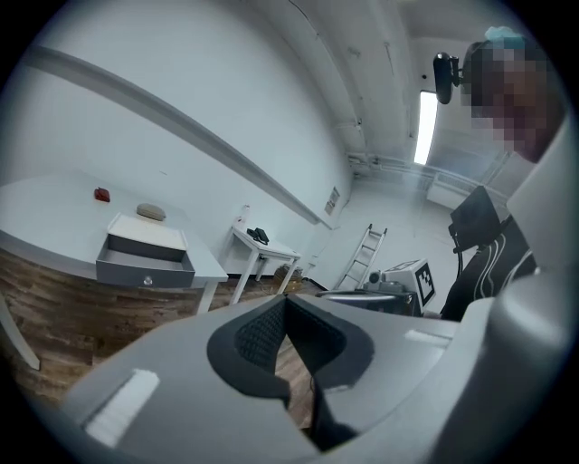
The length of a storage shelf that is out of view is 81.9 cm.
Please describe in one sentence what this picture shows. The picture is a wide-angle view past a gripper into a white-walled room with a wooden-look floor, white tables, an open drawer, a ladder and a person whose face is blurred.
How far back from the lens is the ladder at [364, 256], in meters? Approx. 2.75 metres.
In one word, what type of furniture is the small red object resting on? Table
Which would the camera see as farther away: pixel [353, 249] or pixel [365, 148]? Pixel [353, 249].
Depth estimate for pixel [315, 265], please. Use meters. Approx. 3.31 metres.
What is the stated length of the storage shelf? The stated length of the storage shelf is 81.9 cm.
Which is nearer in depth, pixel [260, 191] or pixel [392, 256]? Pixel [260, 191].
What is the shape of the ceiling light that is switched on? The light is a long, narrow rectangle.
